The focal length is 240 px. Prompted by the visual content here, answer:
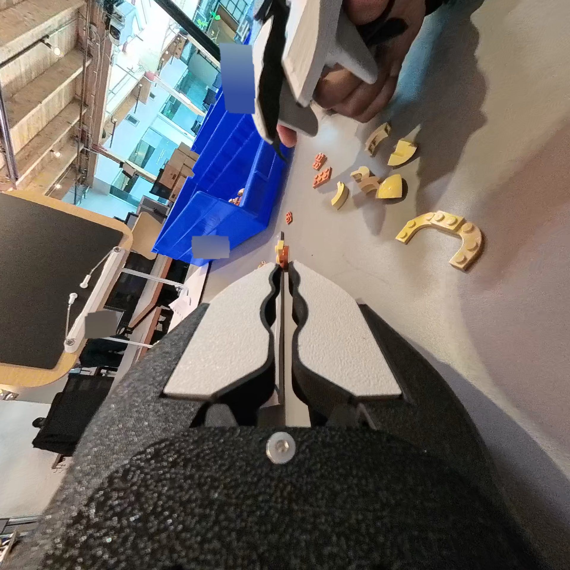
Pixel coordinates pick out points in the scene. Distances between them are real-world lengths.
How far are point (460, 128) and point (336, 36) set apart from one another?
0.324ft

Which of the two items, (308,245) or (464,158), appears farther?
(308,245)

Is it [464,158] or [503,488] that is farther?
[464,158]

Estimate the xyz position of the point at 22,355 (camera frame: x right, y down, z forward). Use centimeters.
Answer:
(-43.1, 11.5, 39.2)

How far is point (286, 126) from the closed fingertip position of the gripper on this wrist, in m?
0.11

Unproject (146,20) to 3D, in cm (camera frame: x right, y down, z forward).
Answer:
(-275.5, -525.3, 474.7)

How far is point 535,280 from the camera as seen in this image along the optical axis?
0.10 meters

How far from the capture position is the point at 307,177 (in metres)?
0.30

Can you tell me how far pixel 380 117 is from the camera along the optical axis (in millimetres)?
229

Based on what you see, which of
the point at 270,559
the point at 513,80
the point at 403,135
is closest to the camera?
the point at 270,559

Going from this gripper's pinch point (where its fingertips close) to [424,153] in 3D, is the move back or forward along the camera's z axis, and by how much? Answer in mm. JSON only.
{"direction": "forward", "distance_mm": 29}

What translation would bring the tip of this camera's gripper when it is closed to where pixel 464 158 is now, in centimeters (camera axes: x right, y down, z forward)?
(11.1, -6.6, 0.4)

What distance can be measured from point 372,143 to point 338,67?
6.4 cm

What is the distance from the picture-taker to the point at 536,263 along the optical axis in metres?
0.10

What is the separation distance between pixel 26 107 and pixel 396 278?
21.020 feet

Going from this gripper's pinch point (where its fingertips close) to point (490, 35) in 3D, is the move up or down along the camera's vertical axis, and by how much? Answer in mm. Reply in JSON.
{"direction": "up", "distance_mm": 162}

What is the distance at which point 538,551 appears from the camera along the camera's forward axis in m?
0.08

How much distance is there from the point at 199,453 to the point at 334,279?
0.537 feet

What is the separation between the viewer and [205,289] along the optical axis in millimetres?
468

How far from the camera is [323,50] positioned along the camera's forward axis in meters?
0.11

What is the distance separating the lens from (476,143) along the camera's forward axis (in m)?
0.14

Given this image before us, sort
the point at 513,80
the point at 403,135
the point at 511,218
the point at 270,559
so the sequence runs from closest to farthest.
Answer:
the point at 270,559 → the point at 511,218 → the point at 513,80 → the point at 403,135

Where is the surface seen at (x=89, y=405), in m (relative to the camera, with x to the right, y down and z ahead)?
(-1.665, 1.023, 2.033)

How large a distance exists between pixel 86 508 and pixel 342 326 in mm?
74

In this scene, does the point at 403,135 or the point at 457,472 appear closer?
the point at 457,472

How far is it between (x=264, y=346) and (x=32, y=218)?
625 mm

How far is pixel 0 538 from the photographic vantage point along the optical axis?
3.44 meters
